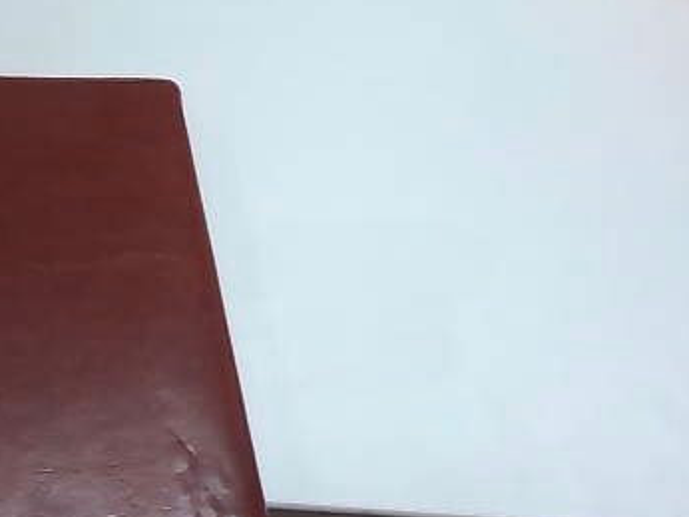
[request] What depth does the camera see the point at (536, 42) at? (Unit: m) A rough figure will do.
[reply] 0.47 m
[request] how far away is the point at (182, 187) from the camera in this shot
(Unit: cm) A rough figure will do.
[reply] 30 cm
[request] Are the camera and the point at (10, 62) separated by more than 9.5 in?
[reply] yep
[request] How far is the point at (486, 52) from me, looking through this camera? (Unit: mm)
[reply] 455 mm
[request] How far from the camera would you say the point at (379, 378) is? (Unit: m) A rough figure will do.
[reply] 0.28 m
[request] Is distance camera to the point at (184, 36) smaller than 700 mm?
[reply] yep
